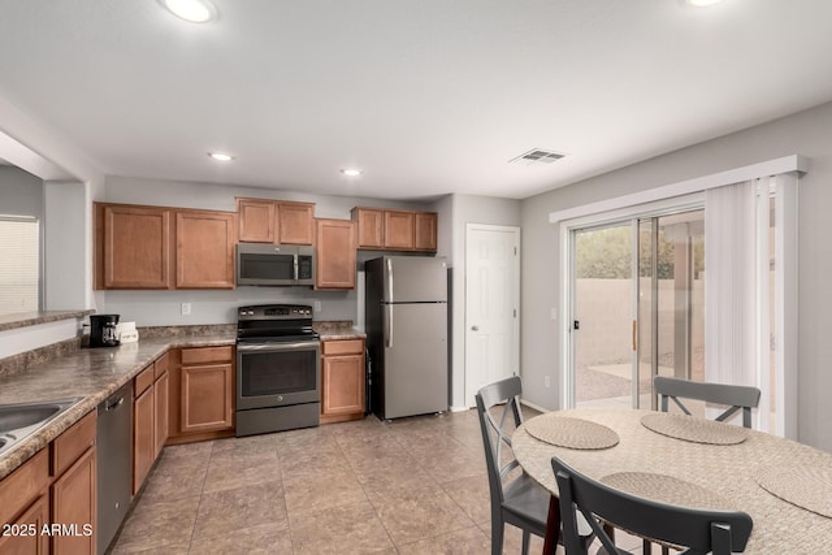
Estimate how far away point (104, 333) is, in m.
3.205
